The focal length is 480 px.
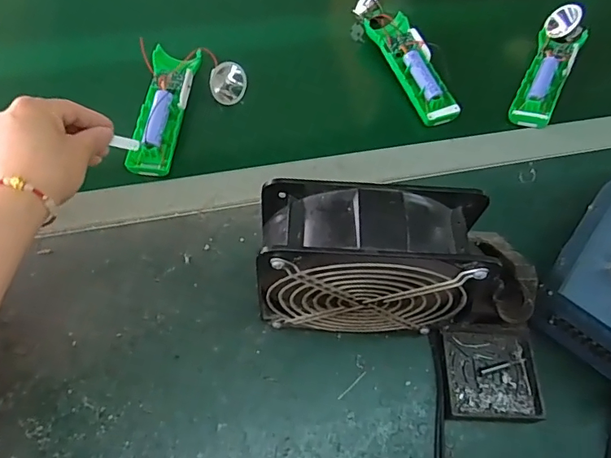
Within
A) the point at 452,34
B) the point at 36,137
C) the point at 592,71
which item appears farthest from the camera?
the point at 452,34

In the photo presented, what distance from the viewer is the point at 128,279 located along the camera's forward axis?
0.410 metres

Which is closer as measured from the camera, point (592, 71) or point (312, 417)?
point (312, 417)

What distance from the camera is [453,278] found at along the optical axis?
11.52 inches

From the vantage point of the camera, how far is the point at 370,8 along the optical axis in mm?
548

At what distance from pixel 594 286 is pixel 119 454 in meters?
0.368

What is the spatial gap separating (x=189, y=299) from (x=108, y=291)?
6.8cm

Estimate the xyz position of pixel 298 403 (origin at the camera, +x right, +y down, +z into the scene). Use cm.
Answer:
(-0.5, 13.6, 37.6)

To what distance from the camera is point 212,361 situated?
1.260ft

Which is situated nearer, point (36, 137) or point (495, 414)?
point (36, 137)

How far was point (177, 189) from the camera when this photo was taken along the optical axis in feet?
1.478

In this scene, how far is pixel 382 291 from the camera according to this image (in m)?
0.320

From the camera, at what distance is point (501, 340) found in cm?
39.6

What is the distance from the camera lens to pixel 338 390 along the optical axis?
0.380 m

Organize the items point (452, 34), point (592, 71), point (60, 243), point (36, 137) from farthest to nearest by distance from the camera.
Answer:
point (452, 34), point (592, 71), point (60, 243), point (36, 137)

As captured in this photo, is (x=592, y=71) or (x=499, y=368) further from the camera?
(x=592, y=71)

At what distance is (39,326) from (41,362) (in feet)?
0.097

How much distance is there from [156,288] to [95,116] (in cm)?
15.2

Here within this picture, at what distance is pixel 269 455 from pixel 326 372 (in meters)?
0.074

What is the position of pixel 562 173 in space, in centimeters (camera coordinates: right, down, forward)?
(24.6, -5.3, 45.7)

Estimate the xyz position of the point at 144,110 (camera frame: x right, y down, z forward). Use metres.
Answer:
(-0.161, -0.119, 0.472)

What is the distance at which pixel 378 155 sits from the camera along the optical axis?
468mm

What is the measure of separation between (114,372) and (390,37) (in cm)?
43.3
